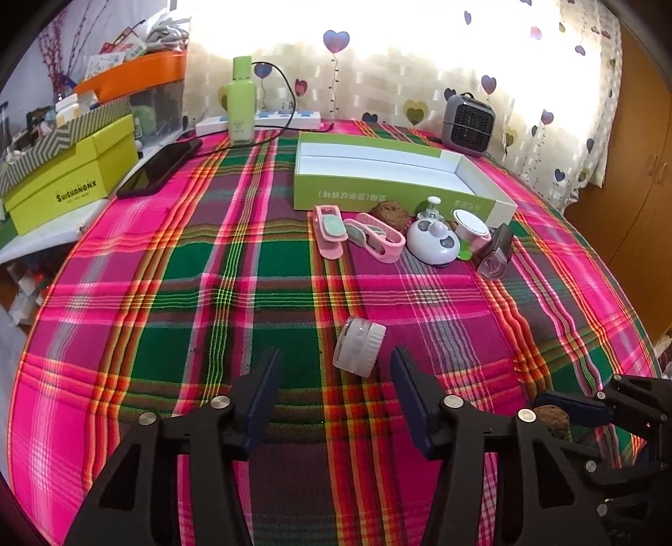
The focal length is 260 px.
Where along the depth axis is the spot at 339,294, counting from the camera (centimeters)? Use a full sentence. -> In this image, the depth of the spot at 339,294 is roughly 16.4 centimeters.
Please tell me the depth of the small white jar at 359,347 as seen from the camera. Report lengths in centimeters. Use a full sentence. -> In camera coordinates, the small white jar at 359,347 has a depth of 11.2 centimeters.
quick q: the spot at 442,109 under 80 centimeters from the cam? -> Yes.
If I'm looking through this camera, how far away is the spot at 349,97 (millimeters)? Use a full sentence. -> The range from the camera to the spot at 349,97 is 510 millimeters.
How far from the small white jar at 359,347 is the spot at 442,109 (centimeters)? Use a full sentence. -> The Euclidean distance from the spot at 442,109 to the small white jar at 359,347 measures 71.2 centimeters.
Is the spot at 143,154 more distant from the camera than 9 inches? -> Yes.
